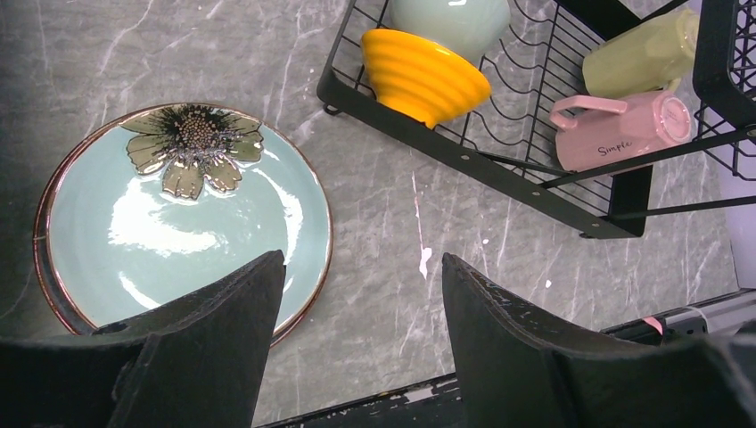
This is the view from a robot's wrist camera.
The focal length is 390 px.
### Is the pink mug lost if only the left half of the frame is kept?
yes

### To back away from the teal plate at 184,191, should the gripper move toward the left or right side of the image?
right

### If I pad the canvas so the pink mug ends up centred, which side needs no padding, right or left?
left

